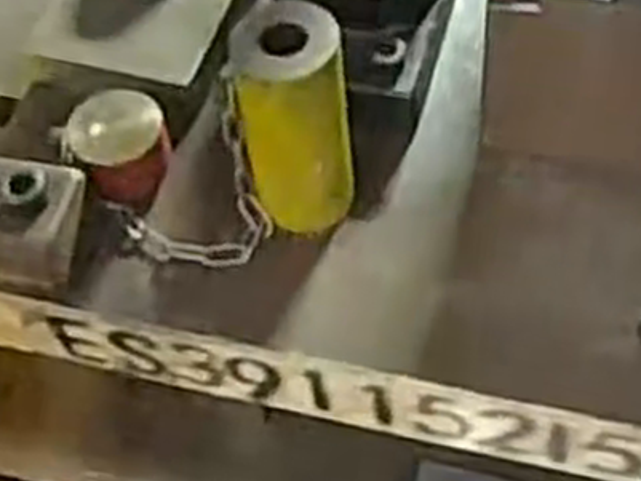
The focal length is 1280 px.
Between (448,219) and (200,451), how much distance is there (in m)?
0.20

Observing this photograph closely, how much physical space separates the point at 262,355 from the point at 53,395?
17.4 centimetres

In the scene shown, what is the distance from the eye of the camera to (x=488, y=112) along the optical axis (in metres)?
0.54

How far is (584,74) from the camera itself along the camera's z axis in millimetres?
535

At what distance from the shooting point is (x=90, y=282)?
0.52 meters

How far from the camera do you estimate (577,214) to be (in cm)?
52.3

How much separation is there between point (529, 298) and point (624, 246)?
4.6 centimetres

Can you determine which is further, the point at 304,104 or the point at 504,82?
the point at 504,82

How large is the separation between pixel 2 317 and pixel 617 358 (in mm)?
252

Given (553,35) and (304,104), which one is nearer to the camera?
(304,104)

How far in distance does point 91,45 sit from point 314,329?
16.5 centimetres

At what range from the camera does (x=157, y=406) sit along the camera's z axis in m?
0.64

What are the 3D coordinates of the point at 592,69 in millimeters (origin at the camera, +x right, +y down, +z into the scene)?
(113, -71, 535)

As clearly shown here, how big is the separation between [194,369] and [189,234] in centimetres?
5.6

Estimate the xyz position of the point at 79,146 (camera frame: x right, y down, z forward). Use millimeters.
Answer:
(-97, -38, 518)

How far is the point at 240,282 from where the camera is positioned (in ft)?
1.69

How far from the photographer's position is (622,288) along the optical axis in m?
0.51

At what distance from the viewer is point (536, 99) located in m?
0.54

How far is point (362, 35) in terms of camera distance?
0.55 metres

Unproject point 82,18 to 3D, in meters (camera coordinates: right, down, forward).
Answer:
(-0.105, -0.098, 0.562)
